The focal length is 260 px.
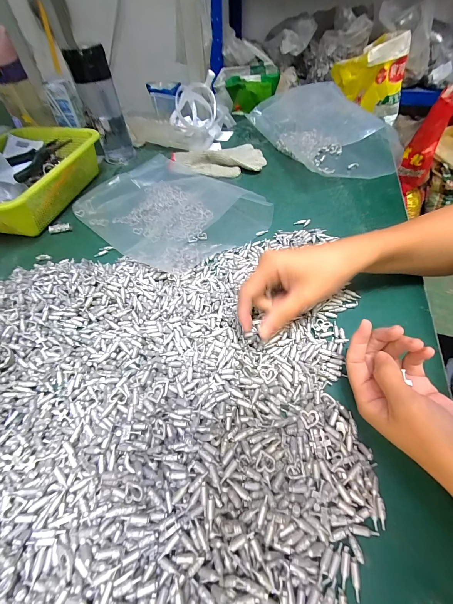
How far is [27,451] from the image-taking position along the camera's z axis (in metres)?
0.21

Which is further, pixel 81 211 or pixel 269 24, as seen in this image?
pixel 269 24

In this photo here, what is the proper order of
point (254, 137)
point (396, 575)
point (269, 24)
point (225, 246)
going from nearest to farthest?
point (396, 575), point (225, 246), point (254, 137), point (269, 24)

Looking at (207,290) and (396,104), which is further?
(396,104)

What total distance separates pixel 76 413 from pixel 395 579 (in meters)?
0.27

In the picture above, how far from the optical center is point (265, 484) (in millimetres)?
192

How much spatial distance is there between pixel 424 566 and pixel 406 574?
14 mm

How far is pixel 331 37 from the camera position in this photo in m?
1.33

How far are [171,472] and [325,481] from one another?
0.12 meters

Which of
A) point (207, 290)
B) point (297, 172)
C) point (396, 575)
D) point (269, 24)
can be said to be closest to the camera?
point (396, 575)

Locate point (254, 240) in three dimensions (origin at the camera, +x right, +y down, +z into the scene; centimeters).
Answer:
(4.2, -9.0, 37.7)

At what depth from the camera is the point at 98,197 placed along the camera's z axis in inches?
18.10

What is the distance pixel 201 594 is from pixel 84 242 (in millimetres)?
428

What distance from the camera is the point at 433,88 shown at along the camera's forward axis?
1.31m

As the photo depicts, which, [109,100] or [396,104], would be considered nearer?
[109,100]

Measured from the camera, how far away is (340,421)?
8.31 inches

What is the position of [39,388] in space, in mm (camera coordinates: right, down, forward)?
(-186, 87, 254)

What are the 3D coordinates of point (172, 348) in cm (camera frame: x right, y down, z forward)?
(-5.7, 4.9, 26.9)

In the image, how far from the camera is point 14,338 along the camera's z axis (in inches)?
10.67

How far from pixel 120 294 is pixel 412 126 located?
172.9cm

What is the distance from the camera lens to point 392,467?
206 millimetres

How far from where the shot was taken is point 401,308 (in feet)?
0.97

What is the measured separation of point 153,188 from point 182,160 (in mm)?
101
